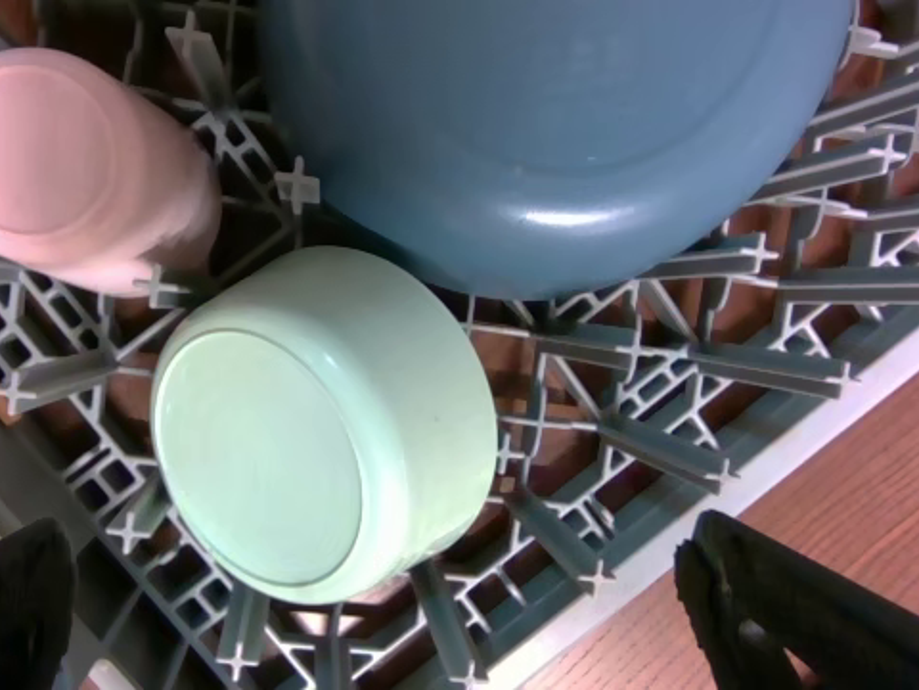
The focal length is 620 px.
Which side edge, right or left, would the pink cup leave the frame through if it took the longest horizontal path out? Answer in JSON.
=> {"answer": "right"}
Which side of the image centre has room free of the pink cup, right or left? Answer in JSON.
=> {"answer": "right"}
